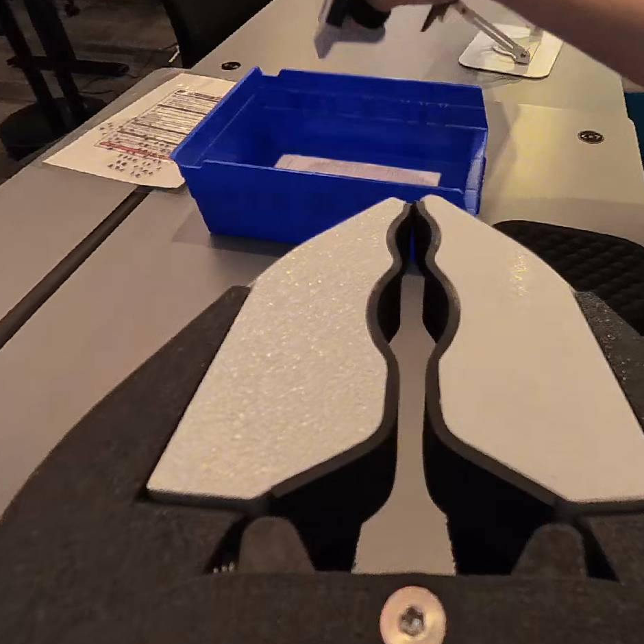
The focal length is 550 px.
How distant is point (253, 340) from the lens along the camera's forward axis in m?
0.089

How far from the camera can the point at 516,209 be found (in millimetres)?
591

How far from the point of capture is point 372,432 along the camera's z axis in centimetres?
7.4

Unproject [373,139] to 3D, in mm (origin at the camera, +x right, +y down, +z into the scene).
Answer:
(68, -233, 673)

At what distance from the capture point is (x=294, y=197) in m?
0.528

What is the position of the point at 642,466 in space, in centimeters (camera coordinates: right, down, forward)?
(4.0, 1.8, 6.5)

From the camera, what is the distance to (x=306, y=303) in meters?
0.094

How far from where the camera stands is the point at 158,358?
8.8 cm

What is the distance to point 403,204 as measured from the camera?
0.381 feet

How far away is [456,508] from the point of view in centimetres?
7.7

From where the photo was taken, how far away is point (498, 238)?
104 millimetres

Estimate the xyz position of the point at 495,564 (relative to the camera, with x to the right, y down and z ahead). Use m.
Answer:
(0.114, 0.151, 0.364)
